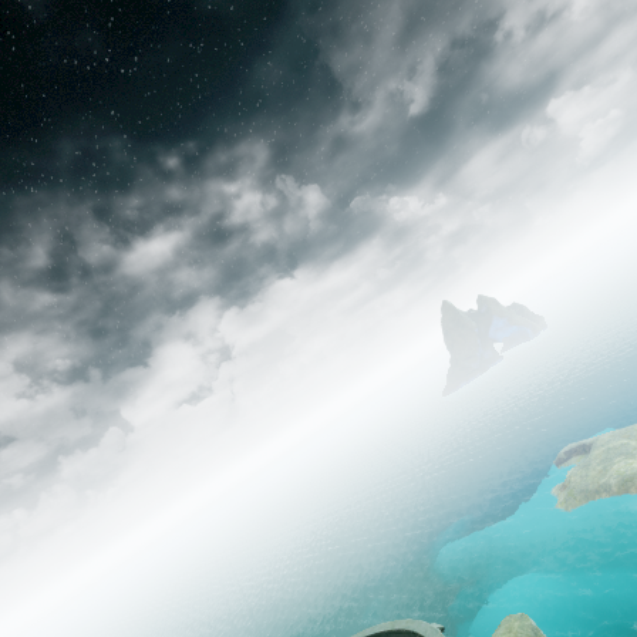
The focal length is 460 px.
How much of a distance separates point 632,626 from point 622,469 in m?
16.5

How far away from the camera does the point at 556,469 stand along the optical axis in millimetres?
55986

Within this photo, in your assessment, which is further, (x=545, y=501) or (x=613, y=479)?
(x=545, y=501)

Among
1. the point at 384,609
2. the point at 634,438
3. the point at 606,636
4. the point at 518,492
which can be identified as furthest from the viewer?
the point at 518,492

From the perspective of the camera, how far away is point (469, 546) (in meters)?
54.1

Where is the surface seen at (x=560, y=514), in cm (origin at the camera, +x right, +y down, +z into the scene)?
(2602, 2114, 4513)

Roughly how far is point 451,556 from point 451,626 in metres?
10.2

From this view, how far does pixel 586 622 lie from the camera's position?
107 ft

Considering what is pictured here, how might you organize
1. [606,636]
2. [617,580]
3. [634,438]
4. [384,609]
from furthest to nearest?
[384,609]
[634,438]
[617,580]
[606,636]

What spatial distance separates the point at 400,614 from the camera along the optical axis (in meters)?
55.1

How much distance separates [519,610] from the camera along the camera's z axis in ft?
117

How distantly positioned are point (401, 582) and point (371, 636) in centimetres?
4800

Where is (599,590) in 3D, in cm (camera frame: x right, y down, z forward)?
(2293, 2232, 3352)

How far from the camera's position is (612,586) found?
33.2m

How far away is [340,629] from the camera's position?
222ft

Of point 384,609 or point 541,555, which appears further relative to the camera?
point 384,609

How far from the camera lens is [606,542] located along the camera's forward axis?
38989 millimetres

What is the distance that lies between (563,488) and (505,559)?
34.3 feet

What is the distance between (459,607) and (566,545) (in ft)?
46.3

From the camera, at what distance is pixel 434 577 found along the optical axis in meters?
57.8

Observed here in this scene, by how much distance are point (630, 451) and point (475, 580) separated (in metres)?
23.0

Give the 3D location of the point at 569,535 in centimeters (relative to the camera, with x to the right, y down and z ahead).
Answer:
(2557, 2223, 4257)

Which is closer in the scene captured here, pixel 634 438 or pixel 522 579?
pixel 522 579
